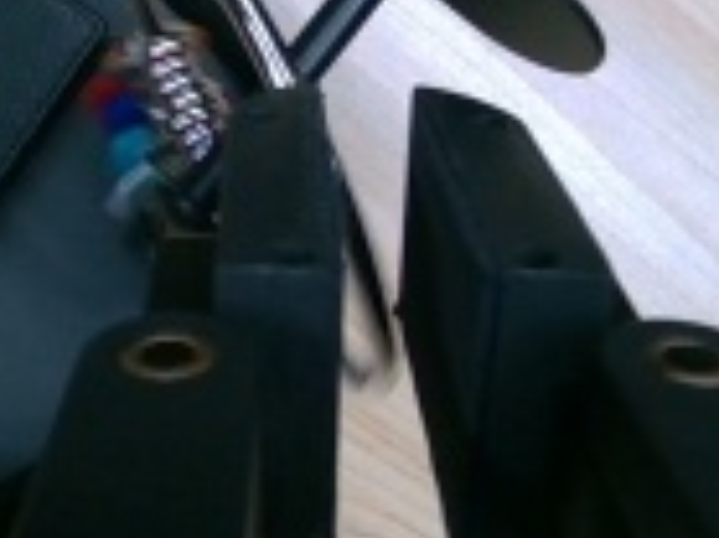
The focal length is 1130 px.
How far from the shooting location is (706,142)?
1.095ft

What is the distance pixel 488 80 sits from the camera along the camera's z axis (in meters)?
0.319

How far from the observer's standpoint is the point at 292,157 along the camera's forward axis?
95 mm

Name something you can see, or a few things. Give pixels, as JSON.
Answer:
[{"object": "key ring", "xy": [168, 23]}]

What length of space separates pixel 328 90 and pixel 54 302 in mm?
94

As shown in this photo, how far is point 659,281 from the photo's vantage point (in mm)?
333

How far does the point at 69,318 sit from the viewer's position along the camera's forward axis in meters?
0.297

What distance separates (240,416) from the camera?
6.6 centimetres

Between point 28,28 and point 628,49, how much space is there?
0.556 ft

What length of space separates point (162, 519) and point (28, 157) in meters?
0.246

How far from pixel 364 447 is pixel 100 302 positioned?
83 millimetres

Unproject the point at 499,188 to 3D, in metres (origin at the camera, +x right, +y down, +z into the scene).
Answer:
(0.011, -0.007, 0.091)

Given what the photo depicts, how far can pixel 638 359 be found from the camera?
0.075 m

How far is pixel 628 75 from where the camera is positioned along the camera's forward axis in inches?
12.90

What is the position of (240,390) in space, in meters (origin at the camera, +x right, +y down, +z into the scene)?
(-0.007, 0.007, 0.069)
